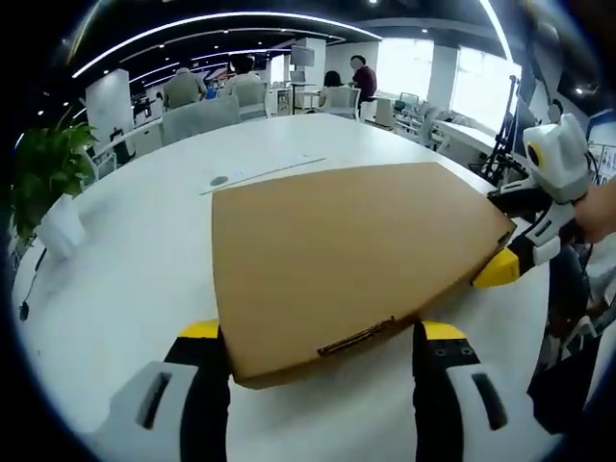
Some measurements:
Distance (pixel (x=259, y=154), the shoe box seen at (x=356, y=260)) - 46.3 centimeters.
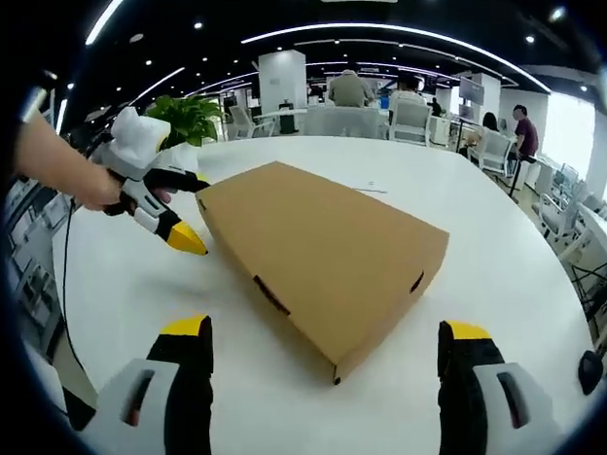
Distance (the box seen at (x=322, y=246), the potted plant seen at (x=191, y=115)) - 69.5 centimeters.
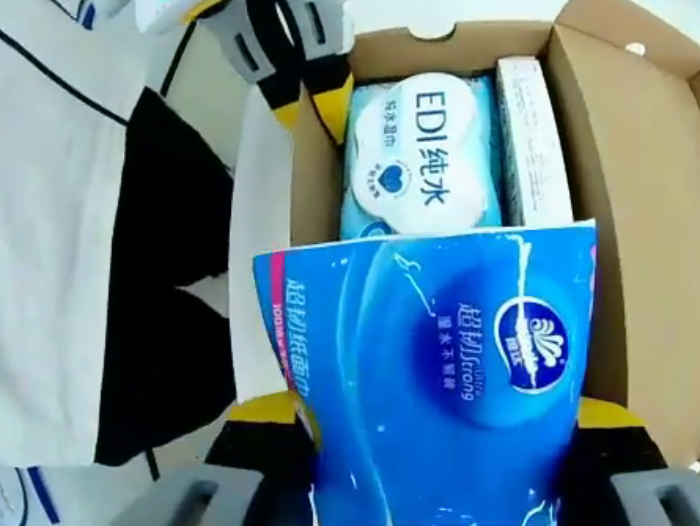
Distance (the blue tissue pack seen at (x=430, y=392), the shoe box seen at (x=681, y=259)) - 17.0 centimeters.
